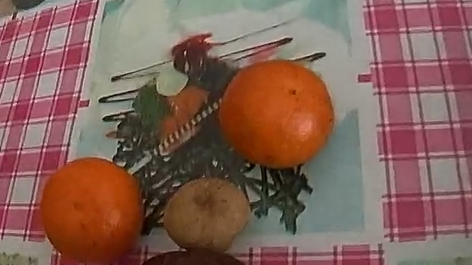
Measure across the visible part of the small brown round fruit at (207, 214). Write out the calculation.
Physical size ≈ 2.2 cm
Opposite edges: (176, 192), (236, 236)
Size in pixels = √((236 − 176)² + (236 − 192)²) = 74 px
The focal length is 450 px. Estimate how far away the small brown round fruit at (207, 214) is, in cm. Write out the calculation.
Distance = focal length × physical size ÷ size in pixels = 450 × 2.2 ÷ 74 = 13.4 cm
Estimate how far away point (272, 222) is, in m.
0.146
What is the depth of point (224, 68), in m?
0.174
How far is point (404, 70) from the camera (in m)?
0.156
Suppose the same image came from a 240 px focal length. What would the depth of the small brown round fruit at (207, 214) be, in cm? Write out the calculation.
Distance = focal length × physical size ÷ size in pixels = 240 × 2.2 ÷ 74 = 7.1 cm
